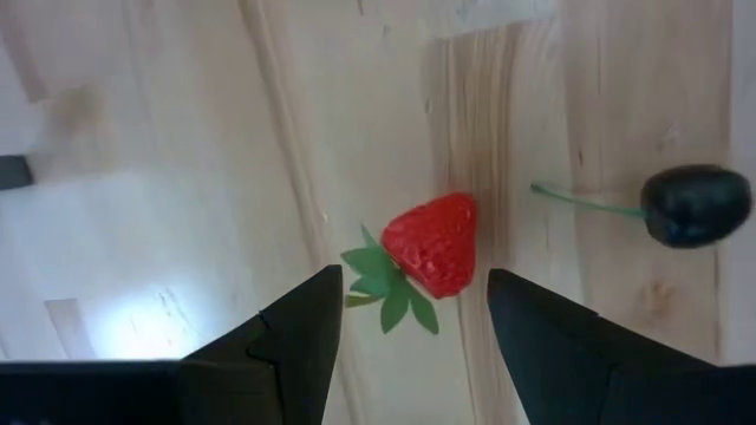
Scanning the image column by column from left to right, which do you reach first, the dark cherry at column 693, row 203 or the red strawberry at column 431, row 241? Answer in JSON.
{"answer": "the red strawberry"}
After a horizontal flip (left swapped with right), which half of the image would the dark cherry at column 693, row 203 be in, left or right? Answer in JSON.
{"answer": "left"}
